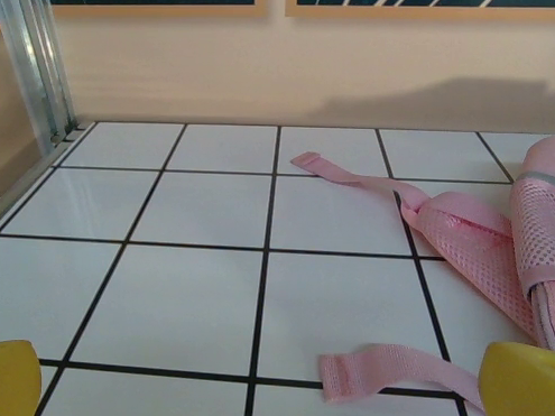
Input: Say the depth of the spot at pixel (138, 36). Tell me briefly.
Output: Approximately 45.8 centimeters.
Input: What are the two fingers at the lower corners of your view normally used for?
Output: Gripping and holding objects.
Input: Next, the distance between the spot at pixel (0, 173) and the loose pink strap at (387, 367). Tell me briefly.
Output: I'd say 39.9 centimeters.
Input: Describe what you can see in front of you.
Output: A surface of glossy square tiles runs back to a plain wall, with the lower edges of two framed items showing at the top. Some mesh fabric with trailing straps lies on the right side of the tiles. The tips of your gripper show at the lower left and lower right.
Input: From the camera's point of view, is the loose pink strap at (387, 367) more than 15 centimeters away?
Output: Yep
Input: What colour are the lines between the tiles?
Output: Black or very dark.
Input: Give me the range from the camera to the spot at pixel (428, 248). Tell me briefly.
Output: Approximately 30.9 centimeters.
